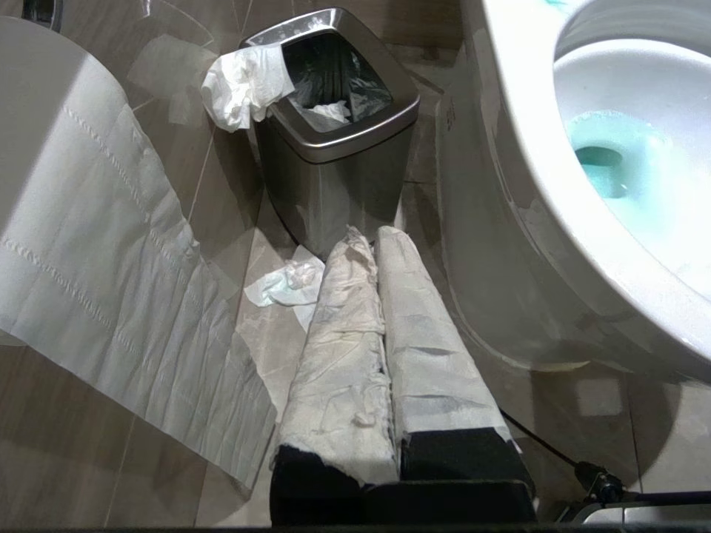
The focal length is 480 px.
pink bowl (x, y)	not in frame
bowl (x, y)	[518, 146]
